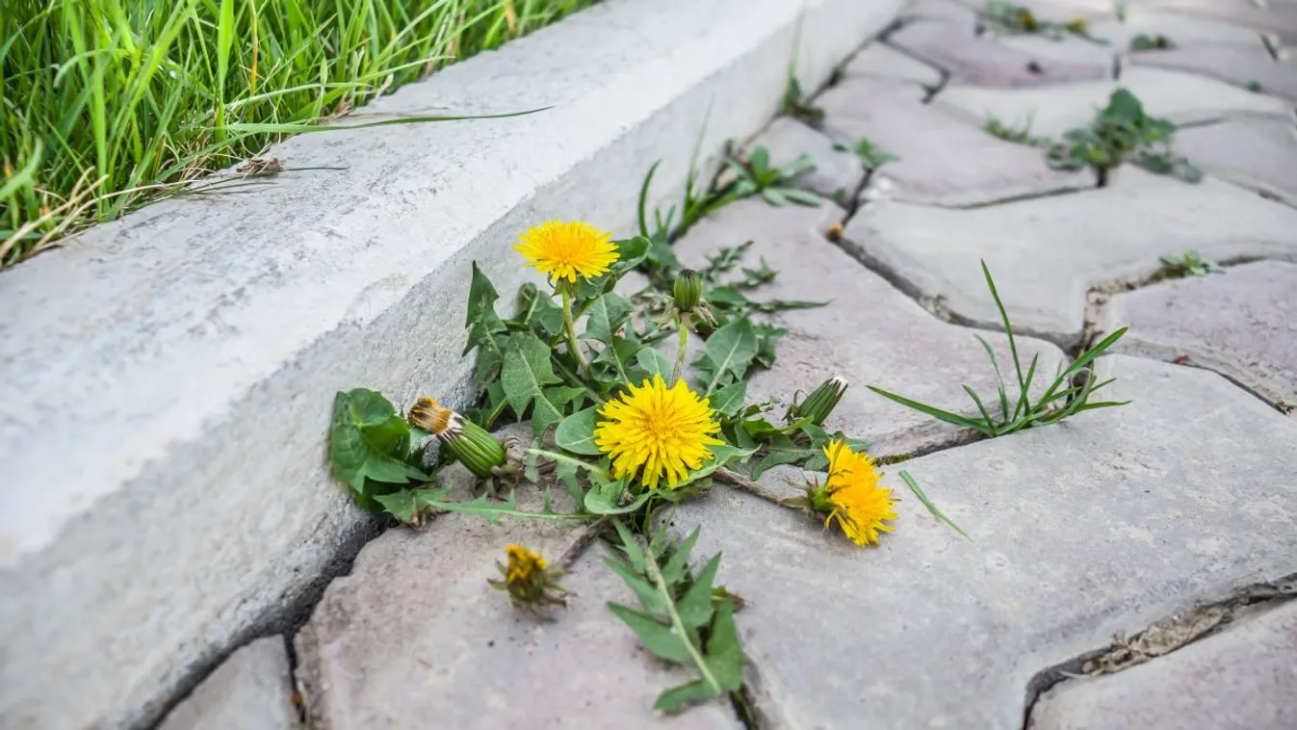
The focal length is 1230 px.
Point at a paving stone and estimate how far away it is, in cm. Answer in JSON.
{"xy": [852, 328], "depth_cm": 58.8}
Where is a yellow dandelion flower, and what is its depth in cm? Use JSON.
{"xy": [657, 432], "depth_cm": 46.7}
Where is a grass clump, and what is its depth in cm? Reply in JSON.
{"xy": [1023, 406], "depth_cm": 53.5}
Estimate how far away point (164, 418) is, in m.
0.387
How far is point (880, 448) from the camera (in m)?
0.515
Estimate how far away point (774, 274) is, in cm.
62.7
